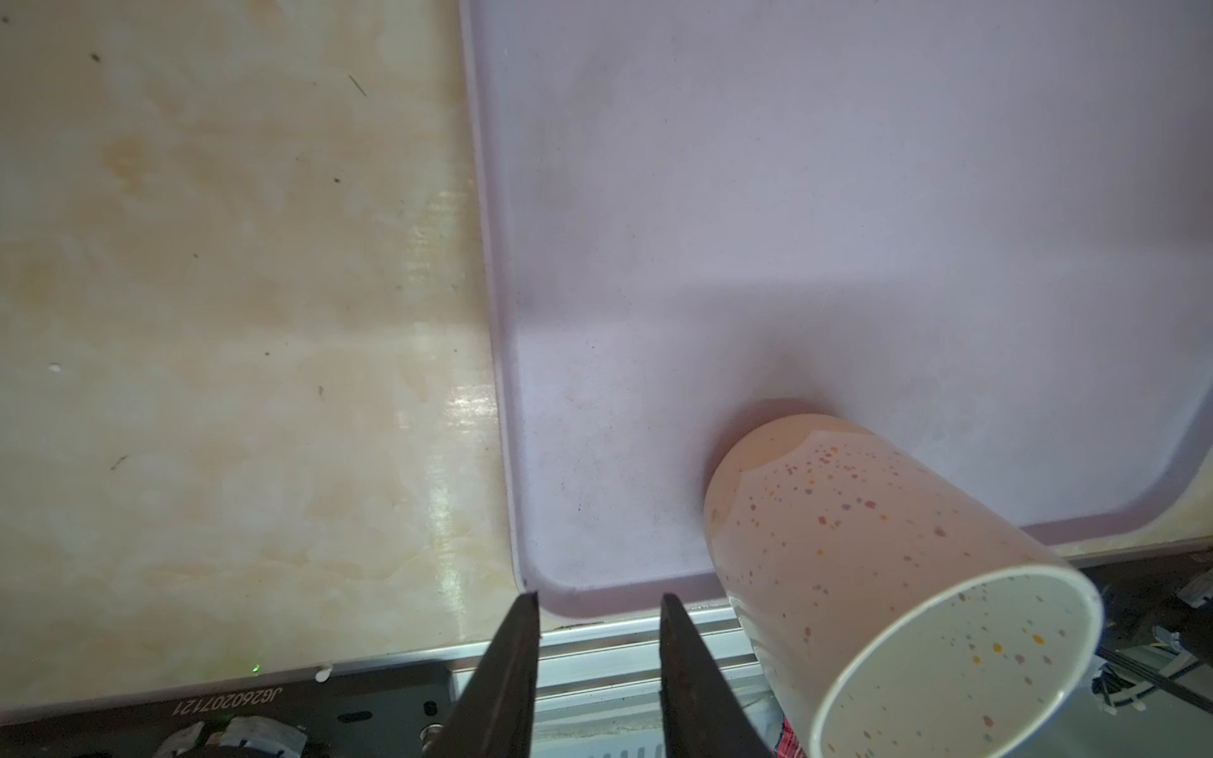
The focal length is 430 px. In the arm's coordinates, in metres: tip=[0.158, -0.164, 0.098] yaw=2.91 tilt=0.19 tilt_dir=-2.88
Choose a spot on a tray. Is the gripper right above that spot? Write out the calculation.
Tray: pixel (865, 211)
Spot straight below the gripper: (557, 420)
Offset right in the picture ≈ 0.121 m
Offset up in the picture ≈ 0.076 m
Picture right, in the arm's axes = (cos(yaw), sin(yaw)) = (cos(2.91), sin(2.91)) = (-0.973, 0.230)
Picture up, in the arm's axes = (-sin(yaw), cos(yaw)) = (-0.230, -0.973)
Move = offset right × picture right + offset up × picture up = 0.121 × (-0.973, 0.230) + 0.076 × (-0.230, -0.973) = (-0.135, -0.046) m
Target = tip + move = (0.158, -0.164) + (-0.135, -0.046) = (0.023, -0.210) m
Length of the move = √((-0.135)² + (-0.046)²) = 0.143 m
Lined up (within 0.02 m)? 0.143 ≥ 0.02, so no
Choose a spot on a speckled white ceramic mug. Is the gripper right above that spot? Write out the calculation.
Speckled white ceramic mug: pixel (954, 659)
Spot straight below the gripper: (557, 420)
Offset right in the picture ≈ 0.133 m
Offset up in the picture ≈ -0.062 m
Picture right, in the arm's axes = (cos(yaw), sin(yaw)) = (cos(2.91), sin(2.91)) = (-0.973, 0.230)
Picture up, in the arm's axes = (-sin(yaw), cos(yaw)) = (-0.230, -0.973)
Move = offset right × picture right + offset up × picture up = 0.133 × (-0.973, 0.230) + (-0.062) × (-0.230, -0.973) = (-0.115, 0.091) m
Target = tip + move = (0.158, -0.164) + (-0.115, 0.091) = (0.043, -0.073) m
Length of the move = √((-0.115)² + 0.091²) = 0.147 m
Lined up (within 0.02 m)? 0.147 ≥ 0.02, so no
